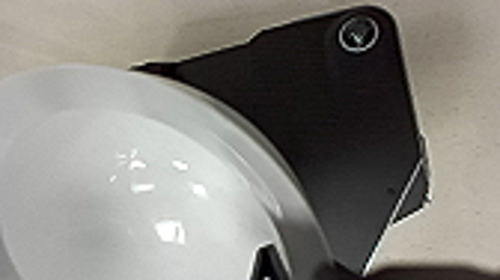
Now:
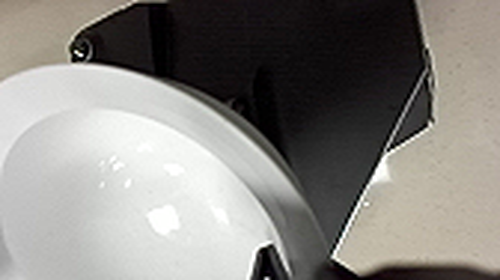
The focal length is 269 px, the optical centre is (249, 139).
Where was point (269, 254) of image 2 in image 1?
on the gripper
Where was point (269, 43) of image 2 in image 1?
[278, 116]
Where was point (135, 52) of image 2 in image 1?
hidden
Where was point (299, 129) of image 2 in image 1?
hidden
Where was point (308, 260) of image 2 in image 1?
on the gripper
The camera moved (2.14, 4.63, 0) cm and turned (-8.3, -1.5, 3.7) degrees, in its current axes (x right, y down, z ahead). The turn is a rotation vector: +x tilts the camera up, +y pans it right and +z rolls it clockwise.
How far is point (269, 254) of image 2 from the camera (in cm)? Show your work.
Match in image 1: it moves with the camera, so can't triangulate
Estimated depth ~ 11.6 cm
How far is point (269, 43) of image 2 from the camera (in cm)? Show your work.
Match in image 1: (278, 116)
Lens distortion: small
Corrected for the turn = (278, 116) rotated by (8.3, 1.5, -3.7) degrees = (283, 74)
Parallax in y = 74 - 43 = 31 px
Pixels from centre = 74 - 139 = -65 px
Depth = (focal length * move down - pixels from centre * move ahead) / parallax = (269 * 4.63 - (-65) * 0) / 31 = (1245.47 - 0) / 31 = 1245.47 / 31 = 40.2 cm
